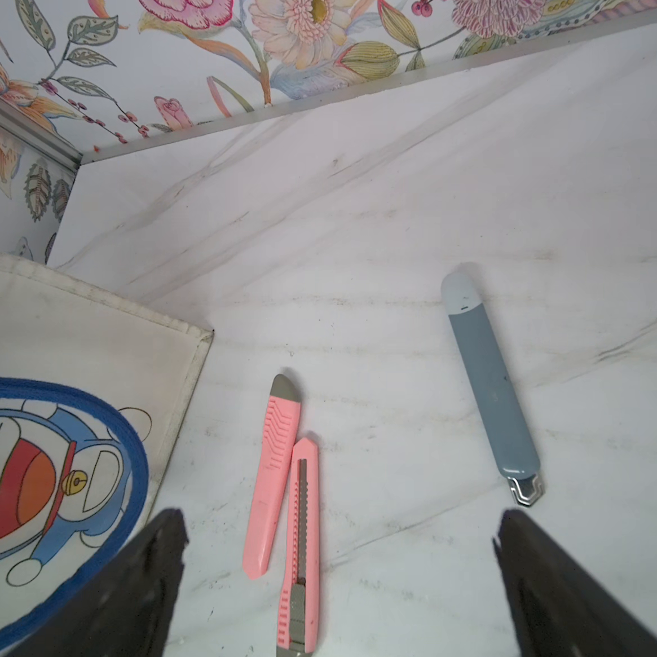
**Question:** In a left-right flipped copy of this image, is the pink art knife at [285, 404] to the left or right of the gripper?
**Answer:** right

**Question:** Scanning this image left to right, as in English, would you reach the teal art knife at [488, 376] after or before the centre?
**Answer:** after

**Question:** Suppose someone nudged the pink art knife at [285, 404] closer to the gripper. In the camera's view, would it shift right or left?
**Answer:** right

